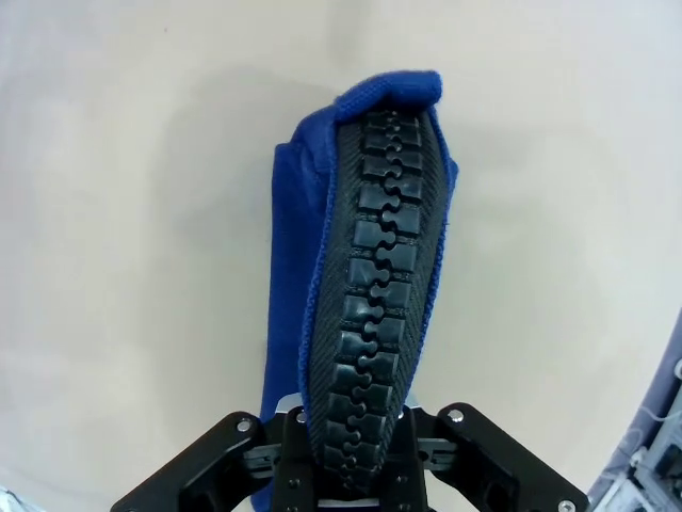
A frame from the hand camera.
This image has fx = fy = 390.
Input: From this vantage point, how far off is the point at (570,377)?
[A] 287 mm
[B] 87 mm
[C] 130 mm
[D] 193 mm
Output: D
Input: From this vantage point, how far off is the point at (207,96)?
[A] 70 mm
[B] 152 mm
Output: B
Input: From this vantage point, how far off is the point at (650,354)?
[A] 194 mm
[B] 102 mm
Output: A
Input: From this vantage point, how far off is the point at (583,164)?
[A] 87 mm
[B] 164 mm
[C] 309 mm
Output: B
